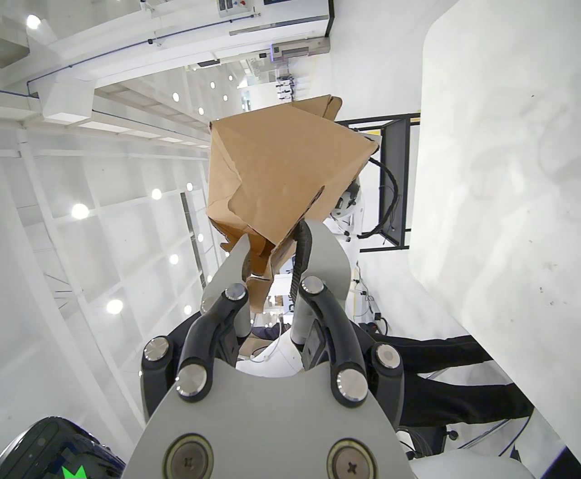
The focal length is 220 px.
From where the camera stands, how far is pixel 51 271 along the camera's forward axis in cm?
252.6

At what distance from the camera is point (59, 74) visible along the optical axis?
2411 mm

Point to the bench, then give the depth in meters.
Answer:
[499,181], 0.311 meters

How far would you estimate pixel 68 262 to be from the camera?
2.694 meters

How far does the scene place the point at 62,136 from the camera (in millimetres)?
2773

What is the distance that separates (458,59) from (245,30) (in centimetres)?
347.4

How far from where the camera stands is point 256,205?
0.136m

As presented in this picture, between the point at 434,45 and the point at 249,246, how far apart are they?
60.3cm

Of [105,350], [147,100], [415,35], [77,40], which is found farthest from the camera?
[147,100]

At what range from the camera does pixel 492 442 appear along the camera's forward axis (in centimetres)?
89.1

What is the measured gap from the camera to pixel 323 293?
0.085 meters

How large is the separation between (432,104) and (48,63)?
401.1 cm

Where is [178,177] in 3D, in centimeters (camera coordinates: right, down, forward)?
(-220.6, -120.0, 472.5)

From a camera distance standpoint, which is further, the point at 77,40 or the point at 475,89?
the point at 77,40

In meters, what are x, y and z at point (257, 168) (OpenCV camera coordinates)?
(-0.015, -0.041, 0.140)

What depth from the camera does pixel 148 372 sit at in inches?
2.61

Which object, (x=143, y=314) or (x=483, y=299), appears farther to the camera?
(x=143, y=314)

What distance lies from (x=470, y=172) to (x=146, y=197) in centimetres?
456.8
